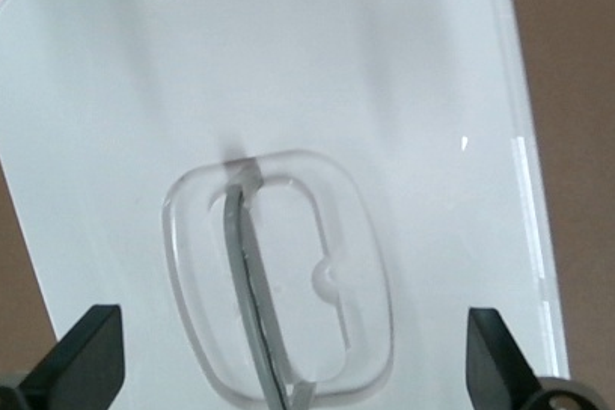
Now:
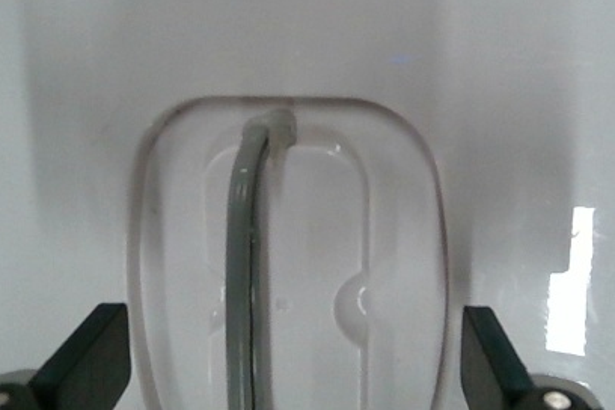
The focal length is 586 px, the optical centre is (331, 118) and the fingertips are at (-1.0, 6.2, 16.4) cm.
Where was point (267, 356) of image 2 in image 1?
[275, 324]
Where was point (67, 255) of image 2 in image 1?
[130, 285]
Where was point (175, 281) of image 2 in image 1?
[205, 287]
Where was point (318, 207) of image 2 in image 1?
[287, 222]
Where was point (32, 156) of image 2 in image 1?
[94, 226]
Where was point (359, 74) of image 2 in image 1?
[294, 134]
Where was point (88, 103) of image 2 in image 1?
[123, 185]
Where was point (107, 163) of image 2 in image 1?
[144, 221]
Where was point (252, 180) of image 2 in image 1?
[239, 215]
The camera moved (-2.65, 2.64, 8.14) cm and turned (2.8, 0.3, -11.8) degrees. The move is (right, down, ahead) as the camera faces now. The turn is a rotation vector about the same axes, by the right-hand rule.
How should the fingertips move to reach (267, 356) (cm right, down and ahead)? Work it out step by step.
Match in image 1: (275, 324)
Lens distortion: small
With the camera's turn undone = (275, 324) rotated by (-2.8, -0.3, 11.8) degrees = (226, 340)
Parallax in x = 226 − 267 = -41 px
Pixels from centre = 226 − 331 = -105 px
Depth = (focal length × move right − pixels from centre × move ahead) ÷ parallax = (586 × (-2.65) − (-105) × 8.14) ÷ (-41) = (-1552.9 − (-854.7)) ÷ (-41) = -698.2 ÷ (-41) = 17.0 cm
Right of the camera = (x − centre x) × depth ÷ focal length = (267 − 331) × 17.0 ÷ 586 = -1.9 cm
Down from the camera = (y − centre y) × depth ÷ focal length = (356 − 118) × 17.0 ÷ 586 = 6.9 cm
Offset = (right, down, depth) − fingertips = (-1.9, 6.9, 17.0) − (-1.0, 6.2, 16.4) = (-0.9, 0.7, 0.6) cm
Between the fingers? maybe
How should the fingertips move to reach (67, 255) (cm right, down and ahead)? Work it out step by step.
Match in image 1: (130, 285)
Lens distortion: small
With the camera's turn undone = (130, 285) rotated by (-2.8, -0.3, 11.8) degrees = (90, 271)
Parallax in x = 90 − 67 = 23 px
Pixels from centre = 90 − 331 = -241 px
Depth = (focal length × move right − pixels from centre × move ahead) ÷ parallax = (586 × (-2.65) − (-241) × 8.14) ÷ 23 = (-1552.9 − (-1961.74)) ÷ 23 = 408.84 ÷ 23 = 17.8 cm
Right of the camera = (x − centre x) × depth ÷ focal length = (67 − 331) × 17.8 ÷ 586 = -8.0 cm
Down from the camera = (y − centre y) × depth ÷ focal length = (255 − 118) × 17.8 ÷ 586 = 4.2 cm
Offset = (right, down, depth) − fingertips = (-8.0, 4.2, 17.8) − (-1.0, 6.2, 16.4) = (-7.0, -2.0, 1.4) cm
Between the fingers? no
